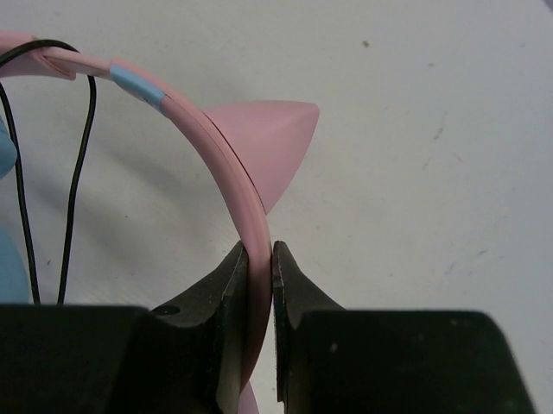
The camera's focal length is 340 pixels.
[INFO] the surface at x=448, y=172 or the cat-ear point at x=268, y=129 farther away: surface at x=448, y=172
[INFO] camera-to-pink headband at x=220, y=155 distance (cm): 11.9
[INFO] true distance the surface at x=449, y=82 to the surface at x=90, y=35 (cm): 31.8
[INFO] the surface at x=318, y=279 or the surface at x=449, y=82 in front: surface at x=318, y=279
[INFO] foreground pick, the surface at x=298, y=91 vs the surface at x=31, y=92: surface at x=31, y=92
[INFO] lens-to-surface at x=422, y=200 distance (cm): 31.1
[INFO] the surface at x=90, y=35 range from camera (cm): 24.7
[INFO] estimated 3D distance, the pink headband at x=220, y=155 to the cat-ear point at x=268, y=129 (cm): 2.4
